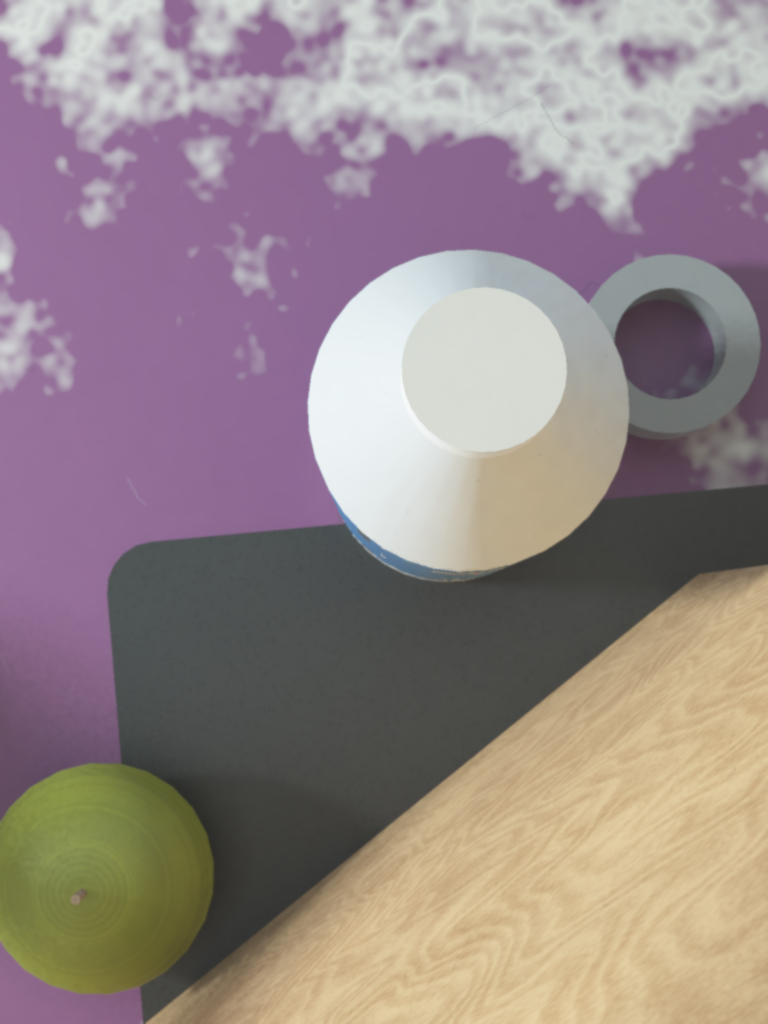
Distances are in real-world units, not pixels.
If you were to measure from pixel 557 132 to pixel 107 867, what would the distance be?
24.9 centimetres

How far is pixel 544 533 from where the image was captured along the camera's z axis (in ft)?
1.242

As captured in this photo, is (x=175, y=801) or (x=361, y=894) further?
(x=175, y=801)

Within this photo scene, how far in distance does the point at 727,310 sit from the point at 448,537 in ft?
0.568

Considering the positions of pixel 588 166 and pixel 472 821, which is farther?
pixel 588 166

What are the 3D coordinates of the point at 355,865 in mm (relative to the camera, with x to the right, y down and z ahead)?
(-8, 97, 491)

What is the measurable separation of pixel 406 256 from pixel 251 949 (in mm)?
204

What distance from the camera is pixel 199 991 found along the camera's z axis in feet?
1.610

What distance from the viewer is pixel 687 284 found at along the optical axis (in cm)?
51.1

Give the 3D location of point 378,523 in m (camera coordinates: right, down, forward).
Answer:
(-0.001, 0.002, 0.379)

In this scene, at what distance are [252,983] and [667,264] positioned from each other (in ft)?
0.758

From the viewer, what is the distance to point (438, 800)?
0.487 m

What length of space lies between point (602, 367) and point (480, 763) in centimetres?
15.6

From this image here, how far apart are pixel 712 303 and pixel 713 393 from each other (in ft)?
0.085

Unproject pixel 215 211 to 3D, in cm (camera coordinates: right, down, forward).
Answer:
(-5.0, -8.9, 53.2)

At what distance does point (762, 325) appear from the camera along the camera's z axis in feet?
1.738

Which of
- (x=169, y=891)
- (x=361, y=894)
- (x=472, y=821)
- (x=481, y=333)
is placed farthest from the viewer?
(x=169, y=891)

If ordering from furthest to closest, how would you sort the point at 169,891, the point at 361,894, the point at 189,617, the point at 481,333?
the point at 189,617, the point at 169,891, the point at 361,894, the point at 481,333

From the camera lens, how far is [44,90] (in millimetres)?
534

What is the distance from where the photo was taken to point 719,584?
1.524ft

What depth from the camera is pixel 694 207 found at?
532mm

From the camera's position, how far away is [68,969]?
1.537 ft
